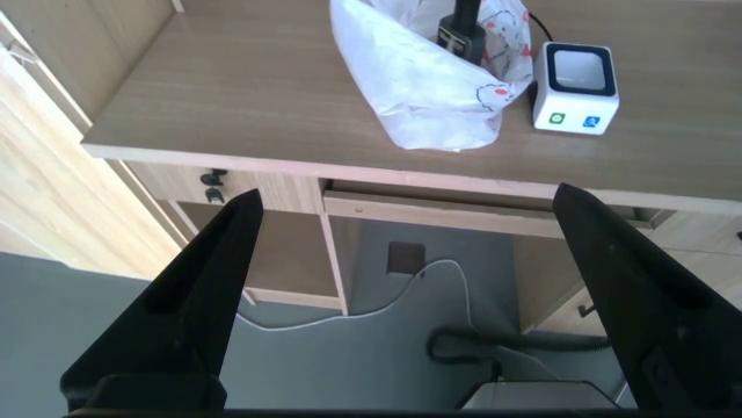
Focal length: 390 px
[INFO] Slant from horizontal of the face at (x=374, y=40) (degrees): 66 degrees
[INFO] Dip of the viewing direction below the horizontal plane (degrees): 55 degrees
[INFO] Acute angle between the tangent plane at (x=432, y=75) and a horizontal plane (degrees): 78 degrees
